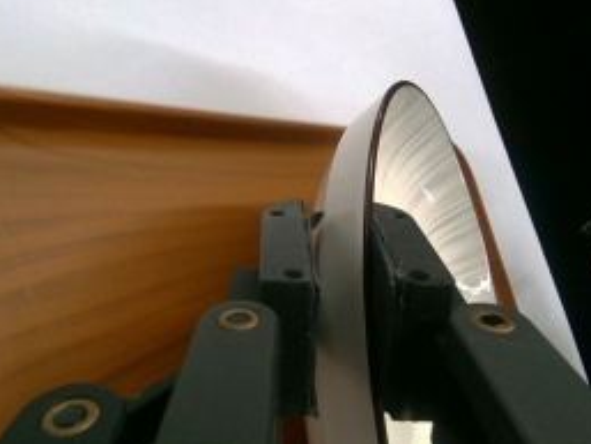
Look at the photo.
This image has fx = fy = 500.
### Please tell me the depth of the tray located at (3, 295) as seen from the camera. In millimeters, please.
The camera is 108 mm from the tray located at (3, 295).

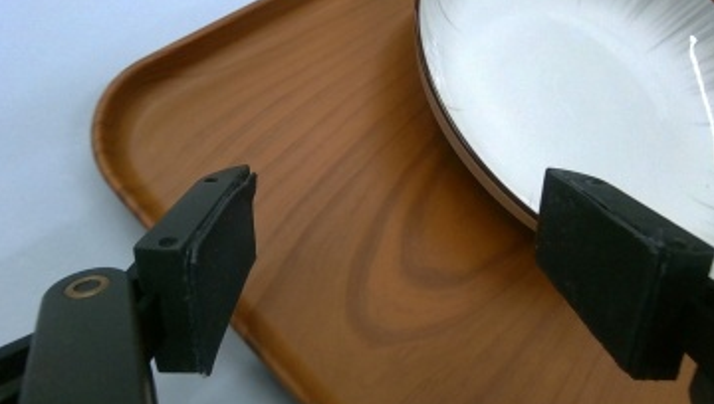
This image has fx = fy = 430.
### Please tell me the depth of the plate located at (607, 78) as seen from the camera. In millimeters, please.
The camera is 212 mm from the plate located at (607, 78).

